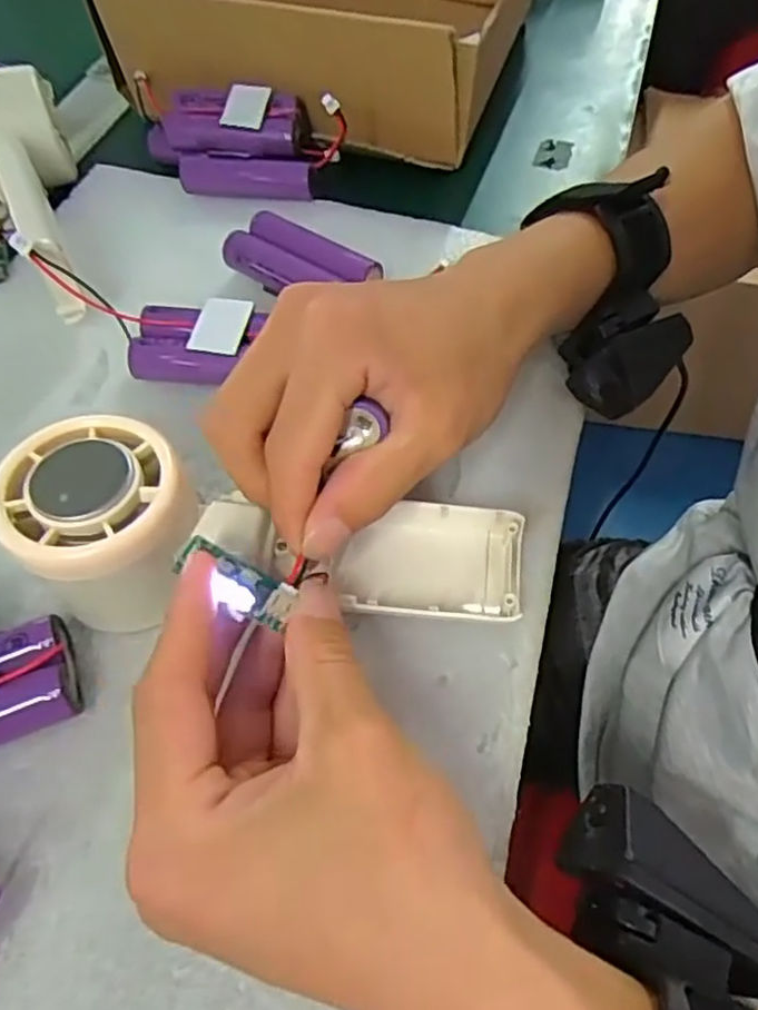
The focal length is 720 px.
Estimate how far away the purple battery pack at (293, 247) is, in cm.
33.4
